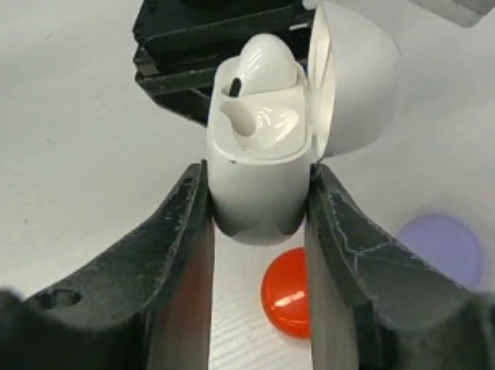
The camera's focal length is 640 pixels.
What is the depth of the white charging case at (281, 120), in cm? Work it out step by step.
Physical span ~ 4.6 cm
Endpoints: (213, 198), (369, 22)
Apparent span = sqrt((369 - 213)**2 + (198 - 22)**2) = 235 px
Distance from the camera = focal length * physical span / apparent span = 640 * 4.6 / 235 = 12.5 cm
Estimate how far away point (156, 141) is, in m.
0.420
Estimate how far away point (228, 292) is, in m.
0.360
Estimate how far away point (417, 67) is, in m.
0.428
